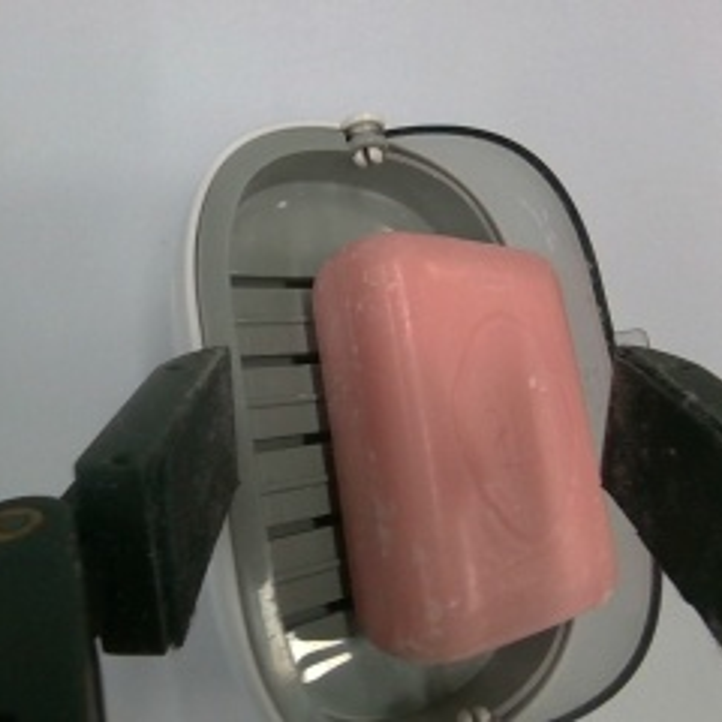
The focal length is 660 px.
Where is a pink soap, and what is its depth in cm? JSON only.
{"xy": [464, 449], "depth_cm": 12.1}
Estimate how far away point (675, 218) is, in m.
0.206
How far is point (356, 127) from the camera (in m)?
0.143
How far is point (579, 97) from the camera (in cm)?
20.9
